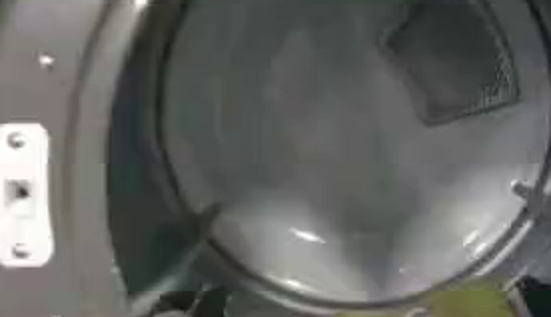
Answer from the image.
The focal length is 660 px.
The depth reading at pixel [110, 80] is 4 centimeters.
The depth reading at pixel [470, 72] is 9 centimeters.
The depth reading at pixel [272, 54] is 9 centimeters.
